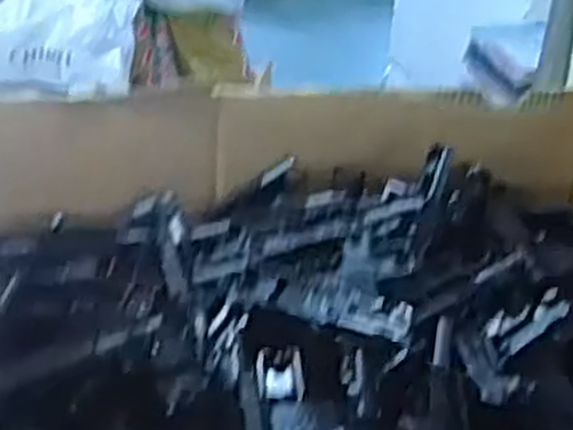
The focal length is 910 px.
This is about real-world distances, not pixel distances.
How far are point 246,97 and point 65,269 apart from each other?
168 mm

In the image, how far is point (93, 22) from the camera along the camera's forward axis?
189.8 centimetres

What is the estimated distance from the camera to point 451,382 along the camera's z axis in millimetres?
514

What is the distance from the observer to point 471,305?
0.549 metres

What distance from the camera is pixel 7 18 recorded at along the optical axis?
1888mm

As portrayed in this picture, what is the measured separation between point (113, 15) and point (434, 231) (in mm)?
1477

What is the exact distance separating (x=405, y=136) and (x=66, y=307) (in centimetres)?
26.8

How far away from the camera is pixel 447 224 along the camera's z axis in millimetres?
607

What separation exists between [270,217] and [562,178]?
268 millimetres

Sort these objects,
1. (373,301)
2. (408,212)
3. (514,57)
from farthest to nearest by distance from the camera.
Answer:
(514,57)
(408,212)
(373,301)

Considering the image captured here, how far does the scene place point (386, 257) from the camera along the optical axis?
577 millimetres

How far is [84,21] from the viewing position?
6.199ft

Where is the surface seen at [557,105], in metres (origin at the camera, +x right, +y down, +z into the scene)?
(0.209, -0.084, 0.682)

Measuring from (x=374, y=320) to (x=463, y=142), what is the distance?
0.213 metres

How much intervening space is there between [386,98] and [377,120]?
17mm

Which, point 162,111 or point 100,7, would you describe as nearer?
point 162,111

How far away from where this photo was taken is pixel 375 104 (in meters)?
0.650

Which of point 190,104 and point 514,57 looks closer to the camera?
point 190,104

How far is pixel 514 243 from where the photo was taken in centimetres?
60.3

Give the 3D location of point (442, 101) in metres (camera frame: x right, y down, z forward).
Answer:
(0.115, -0.084, 0.661)

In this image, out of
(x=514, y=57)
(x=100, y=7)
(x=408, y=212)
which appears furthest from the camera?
(x=100, y=7)

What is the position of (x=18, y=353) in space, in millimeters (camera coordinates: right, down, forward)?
(-150, 78, 528)
